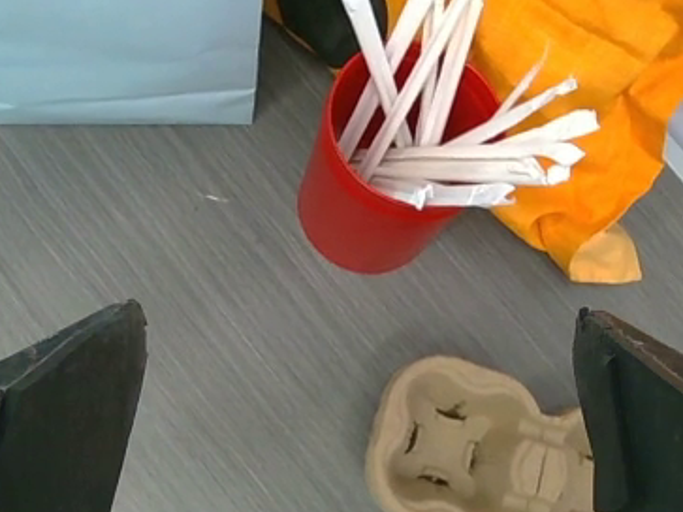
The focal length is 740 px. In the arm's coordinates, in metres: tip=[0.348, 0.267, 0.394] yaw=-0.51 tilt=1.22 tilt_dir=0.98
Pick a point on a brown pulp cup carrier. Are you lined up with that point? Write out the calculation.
Brown pulp cup carrier: pixel (469, 464)
Going straight down, the gripper lands at: (252, 441)
Offset right in the image ≈ 0.144 m
Offset up in the image ≈ -0.013 m
Image right, in the arm's axes = (cos(yaw), sin(yaw)) = (cos(-0.51), sin(-0.51)) = (0.873, -0.488)
Image up, in the arm's axes = (-sin(yaw), cos(yaw)) = (0.488, 0.873)
Move = offset right * image right + offset up * image up = 0.144 * (0.873, -0.488) + (-0.013) * (0.488, 0.873) = (0.119, -0.082) m
New position = tip + move = (0.348, 0.267) + (0.119, -0.082) = (0.467, 0.185) m
Length of the move = sqrt(0.119^2 + (-0.082)^2) = 0.145 m
Lined up (within 0.02 m)? 0.145 >= 0.02, so no
